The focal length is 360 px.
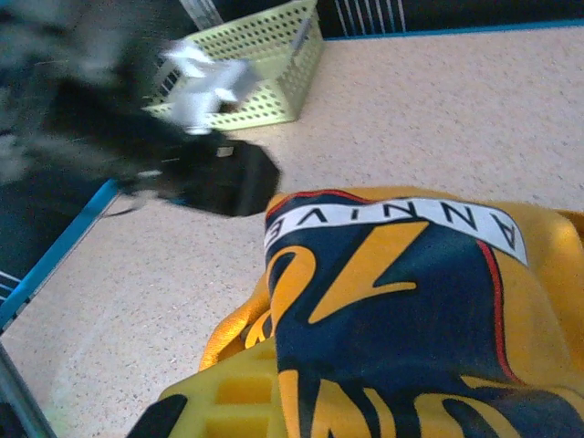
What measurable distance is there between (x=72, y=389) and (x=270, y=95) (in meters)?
0.456

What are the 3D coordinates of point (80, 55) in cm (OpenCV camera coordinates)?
(-10.9, -8.6, 18.1)

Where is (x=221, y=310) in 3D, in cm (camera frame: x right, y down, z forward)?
(-8.2, 10.0, 40.6)

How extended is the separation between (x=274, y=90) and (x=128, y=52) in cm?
32.6

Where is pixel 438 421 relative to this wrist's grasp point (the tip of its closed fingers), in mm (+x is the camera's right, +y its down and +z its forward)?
(21, -4, -38)

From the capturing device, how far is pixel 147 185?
0.803ft

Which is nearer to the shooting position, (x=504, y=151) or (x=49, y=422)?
(x=504, y=151)

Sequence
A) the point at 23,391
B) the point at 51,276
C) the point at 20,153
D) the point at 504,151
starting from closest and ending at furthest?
the point at 20,153
the point at 504,151
the point at 23,391
the point at 51,276

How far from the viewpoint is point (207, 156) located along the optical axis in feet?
0.860

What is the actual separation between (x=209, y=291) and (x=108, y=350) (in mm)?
152

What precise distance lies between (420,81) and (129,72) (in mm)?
402

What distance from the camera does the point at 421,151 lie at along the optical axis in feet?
1.357

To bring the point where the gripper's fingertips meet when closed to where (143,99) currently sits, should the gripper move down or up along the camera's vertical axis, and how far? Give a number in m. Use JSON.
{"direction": "up", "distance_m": 0.109}

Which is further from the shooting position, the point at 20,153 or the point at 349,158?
the point at 349,158

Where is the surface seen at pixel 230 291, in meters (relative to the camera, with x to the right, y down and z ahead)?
(-0.073, 0.080, 0.415)

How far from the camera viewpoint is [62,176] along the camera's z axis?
638mm

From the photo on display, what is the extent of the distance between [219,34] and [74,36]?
556mm

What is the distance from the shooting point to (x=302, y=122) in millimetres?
534

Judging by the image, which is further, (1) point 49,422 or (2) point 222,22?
(2) point 222,22

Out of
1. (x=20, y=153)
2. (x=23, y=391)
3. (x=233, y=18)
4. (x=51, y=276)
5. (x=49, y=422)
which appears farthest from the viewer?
(x=233, y=18)

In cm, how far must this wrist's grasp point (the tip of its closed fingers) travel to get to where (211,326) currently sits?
33.0

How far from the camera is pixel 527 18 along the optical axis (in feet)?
1.554

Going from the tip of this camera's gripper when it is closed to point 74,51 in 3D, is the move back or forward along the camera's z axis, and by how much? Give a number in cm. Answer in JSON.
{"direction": "forward", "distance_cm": 8.7}

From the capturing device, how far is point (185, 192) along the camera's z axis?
0.261 m

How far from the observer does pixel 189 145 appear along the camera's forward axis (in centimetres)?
25.7

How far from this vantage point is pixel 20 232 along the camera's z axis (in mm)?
611

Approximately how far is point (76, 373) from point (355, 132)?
0.472 m
